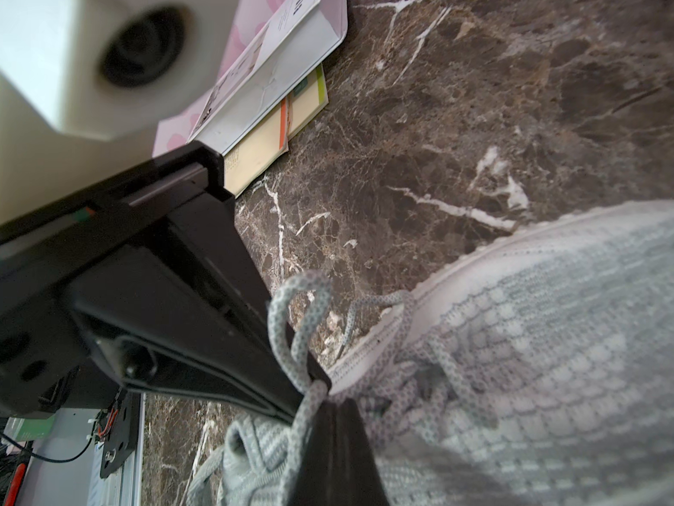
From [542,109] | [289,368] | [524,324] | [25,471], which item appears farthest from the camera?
[25,471]

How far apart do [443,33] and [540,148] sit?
143 millimetres

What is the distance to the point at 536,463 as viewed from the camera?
0.302 feet

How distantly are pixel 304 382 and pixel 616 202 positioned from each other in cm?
14.9

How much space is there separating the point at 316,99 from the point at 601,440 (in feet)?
1.107

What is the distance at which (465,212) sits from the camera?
0.562ft

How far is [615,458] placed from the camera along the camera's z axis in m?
0.086

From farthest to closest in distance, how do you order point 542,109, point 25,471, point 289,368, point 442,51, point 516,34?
point 25,471 > point 442,51 > point 516,34 > point 542,109 > point 289,368

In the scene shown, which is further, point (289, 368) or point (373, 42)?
point (373, 42)

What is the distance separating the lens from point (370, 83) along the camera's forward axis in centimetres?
28.0

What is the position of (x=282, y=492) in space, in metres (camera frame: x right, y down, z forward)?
(-0.019, 0.076, 0.098)

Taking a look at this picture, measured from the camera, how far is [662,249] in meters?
0.094

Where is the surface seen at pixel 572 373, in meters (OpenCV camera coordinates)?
(0.078, 0.037, 0.098)

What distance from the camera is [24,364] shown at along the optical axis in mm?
79

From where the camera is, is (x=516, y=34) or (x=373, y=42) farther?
(x=373, y=42)

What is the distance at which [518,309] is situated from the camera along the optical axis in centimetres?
11.2

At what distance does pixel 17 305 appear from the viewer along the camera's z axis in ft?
0.229

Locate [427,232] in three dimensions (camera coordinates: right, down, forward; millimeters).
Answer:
(56, -12, 183)

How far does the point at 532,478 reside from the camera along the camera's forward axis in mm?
93

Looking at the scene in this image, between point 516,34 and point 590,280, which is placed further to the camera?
point 516,34

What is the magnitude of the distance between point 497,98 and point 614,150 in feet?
0.239

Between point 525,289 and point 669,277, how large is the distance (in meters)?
0.038

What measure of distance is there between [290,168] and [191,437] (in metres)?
0.267
